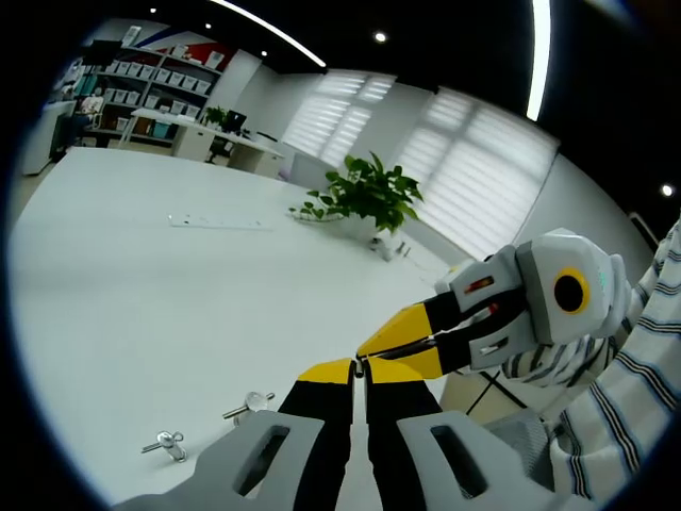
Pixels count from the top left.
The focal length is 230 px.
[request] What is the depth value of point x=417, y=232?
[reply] 8.1 ft or so.
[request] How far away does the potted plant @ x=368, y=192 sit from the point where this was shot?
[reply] Estimated at 2.7 ft.
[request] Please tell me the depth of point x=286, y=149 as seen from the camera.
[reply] Maybe 11.6 ft.
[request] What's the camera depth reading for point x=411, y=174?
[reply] 8.1 ft, roughly.
